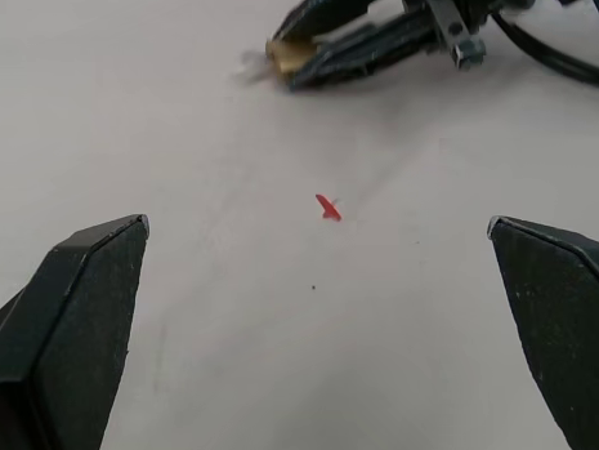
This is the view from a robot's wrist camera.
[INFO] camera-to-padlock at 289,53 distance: 0.27 m
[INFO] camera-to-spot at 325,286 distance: 0.21 m
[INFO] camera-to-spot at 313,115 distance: 0.27 m
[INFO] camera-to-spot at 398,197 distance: 0.24 m
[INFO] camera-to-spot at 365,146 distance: 0.26 m
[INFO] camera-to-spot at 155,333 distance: 0.19 m
